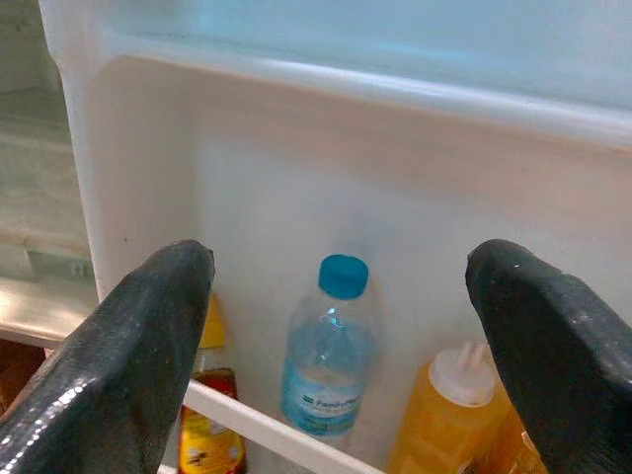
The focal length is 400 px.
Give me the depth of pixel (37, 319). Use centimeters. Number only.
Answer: 51.6
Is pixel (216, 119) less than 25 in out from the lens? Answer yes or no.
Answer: Yes.
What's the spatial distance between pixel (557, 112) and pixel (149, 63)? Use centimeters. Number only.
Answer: 19.5
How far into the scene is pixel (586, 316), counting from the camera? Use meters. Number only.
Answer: 0.065
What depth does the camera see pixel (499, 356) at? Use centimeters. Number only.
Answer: 8.7
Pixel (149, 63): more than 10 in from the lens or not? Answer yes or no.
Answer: No.
